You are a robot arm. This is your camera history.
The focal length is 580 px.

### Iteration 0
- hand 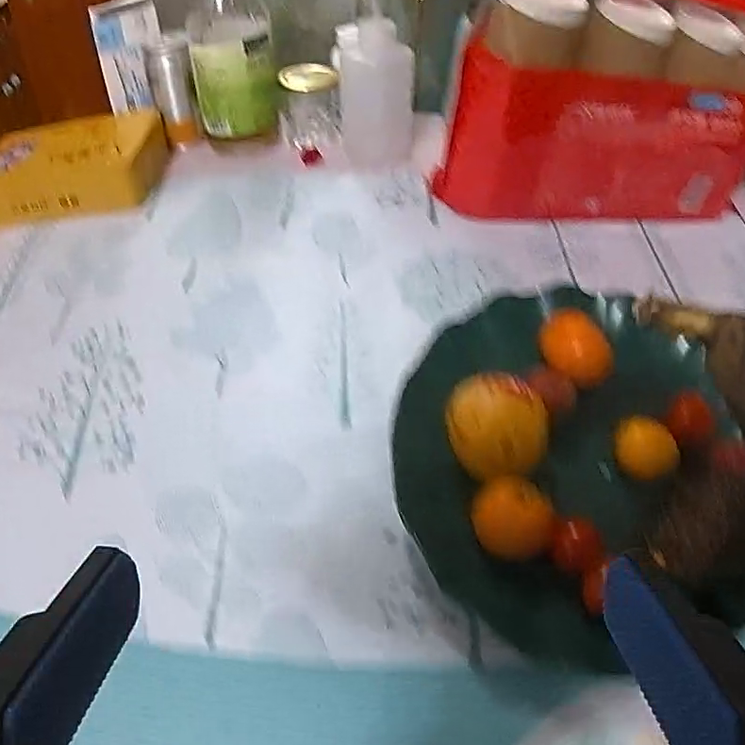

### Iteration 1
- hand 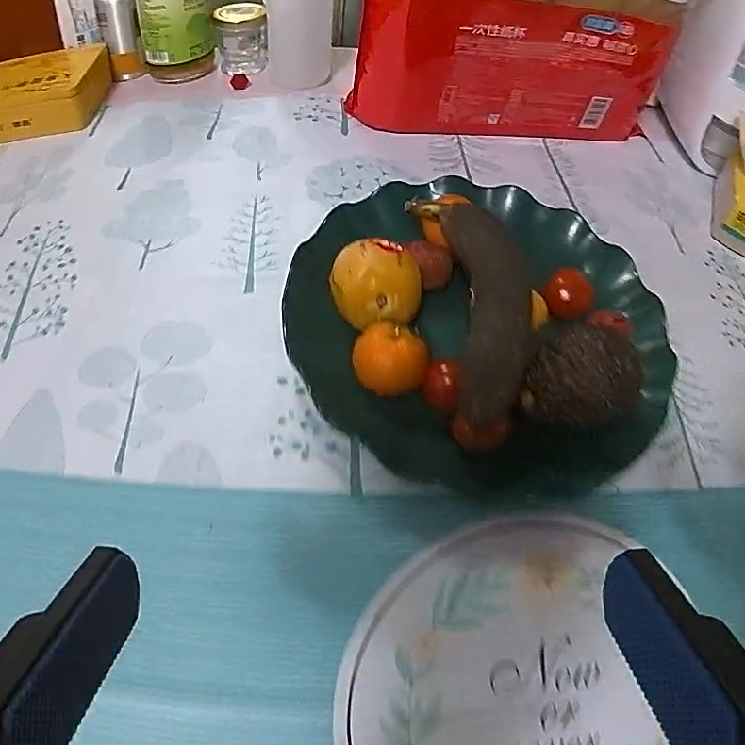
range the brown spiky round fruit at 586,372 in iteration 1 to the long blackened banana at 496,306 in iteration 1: 57 millimetres
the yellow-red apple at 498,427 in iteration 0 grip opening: 52 millimetres
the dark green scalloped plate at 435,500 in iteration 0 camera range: 280 millimetres
